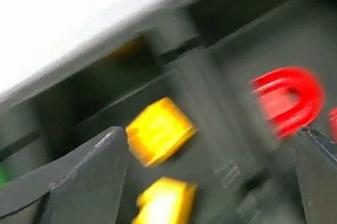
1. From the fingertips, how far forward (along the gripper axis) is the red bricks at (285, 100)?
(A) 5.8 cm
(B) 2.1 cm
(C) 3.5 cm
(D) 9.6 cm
D
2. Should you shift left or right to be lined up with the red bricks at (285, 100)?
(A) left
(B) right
B
